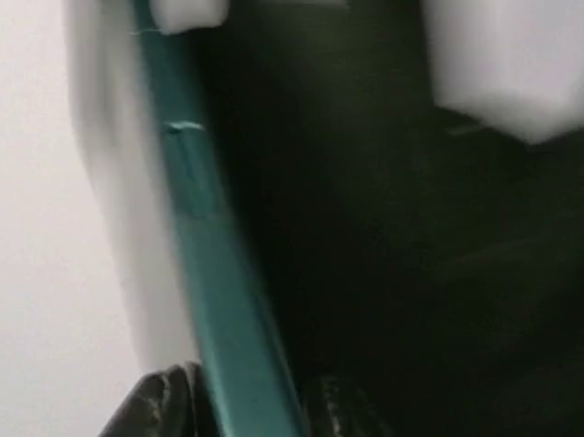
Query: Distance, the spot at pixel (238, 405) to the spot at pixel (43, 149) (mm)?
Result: 423mm.
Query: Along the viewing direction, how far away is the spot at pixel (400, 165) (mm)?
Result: 100mm.
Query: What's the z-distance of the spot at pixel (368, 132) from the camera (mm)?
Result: 99mm.
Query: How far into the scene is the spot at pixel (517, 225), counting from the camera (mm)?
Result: 97mm.
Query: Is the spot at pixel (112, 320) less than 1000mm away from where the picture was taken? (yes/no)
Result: Yes.
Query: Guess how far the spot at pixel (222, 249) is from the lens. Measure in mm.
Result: 100mm.
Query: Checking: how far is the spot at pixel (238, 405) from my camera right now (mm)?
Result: 83mm.
